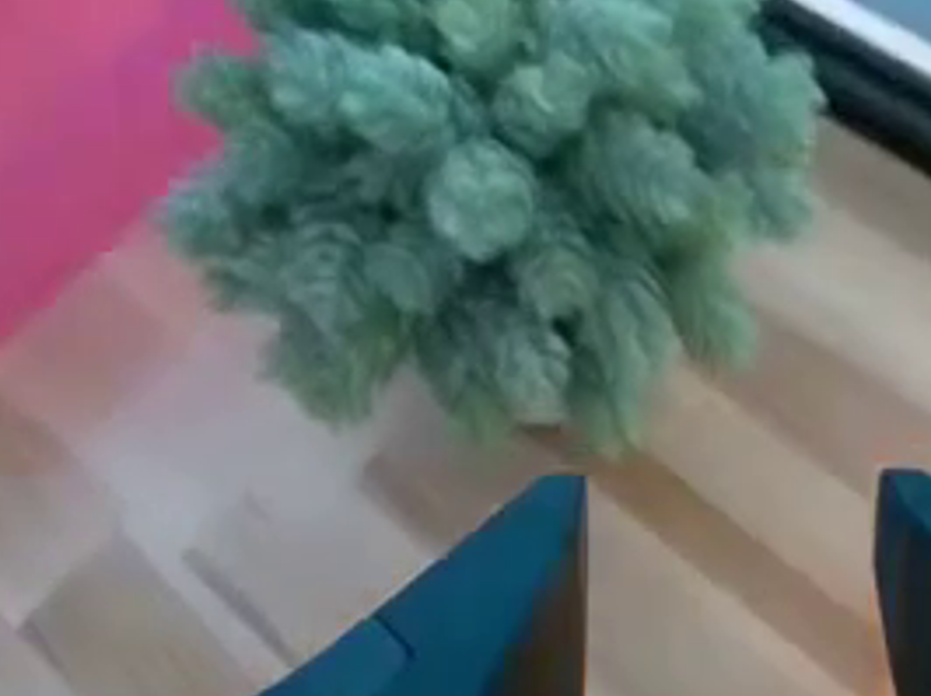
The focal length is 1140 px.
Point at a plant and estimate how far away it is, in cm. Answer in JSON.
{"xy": [512, 117], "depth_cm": 22.4}
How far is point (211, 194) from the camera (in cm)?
25.1
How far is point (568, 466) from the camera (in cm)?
32.8
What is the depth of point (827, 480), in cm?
32.1
